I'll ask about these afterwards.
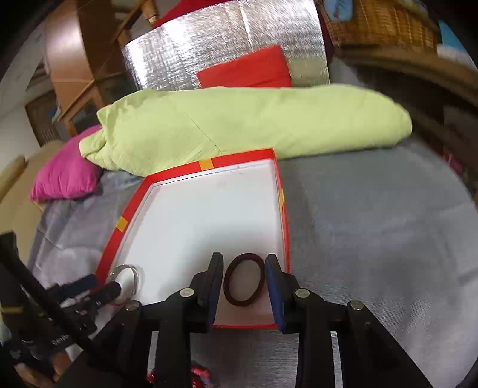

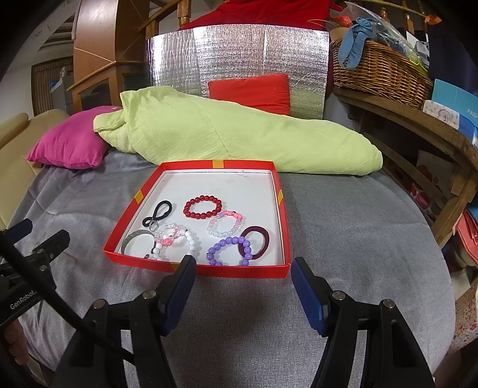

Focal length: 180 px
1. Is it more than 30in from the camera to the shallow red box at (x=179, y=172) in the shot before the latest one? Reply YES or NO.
NO
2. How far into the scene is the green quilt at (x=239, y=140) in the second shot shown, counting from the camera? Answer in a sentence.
The green quilt at (x=239, y=140) in the second shot shown is at a depth of 16.4in.
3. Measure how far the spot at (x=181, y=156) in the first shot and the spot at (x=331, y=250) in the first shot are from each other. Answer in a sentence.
distance from the spot at (x=181, y=156) in the first shot to the spot at (x=331, y=250) in the first shot is roughly 13.0in
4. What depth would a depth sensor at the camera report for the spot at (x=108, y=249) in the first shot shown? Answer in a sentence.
The spot at (x=108, y=249) in the first shot shown lies at roughly 9.2in from the camera.
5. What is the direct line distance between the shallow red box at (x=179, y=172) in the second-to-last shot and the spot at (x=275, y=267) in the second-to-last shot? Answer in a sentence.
The distance of the shallow red box at (x=179, y=172) in the second-to-last shot from the spot at (x=275, y=267) in the second-to-last shot is about 11.8in.
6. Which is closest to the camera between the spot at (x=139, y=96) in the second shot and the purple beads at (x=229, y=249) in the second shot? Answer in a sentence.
Between the spot at (x=139, y=96) in the second shot and the purple beads at (x=229, y=249) in the second shot, the lens is nearest to the purple beads at (x=229, y=249) in the second shot.
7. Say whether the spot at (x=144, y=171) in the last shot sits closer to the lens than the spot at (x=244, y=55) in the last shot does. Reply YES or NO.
YES
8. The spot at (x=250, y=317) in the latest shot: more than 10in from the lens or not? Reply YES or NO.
NO
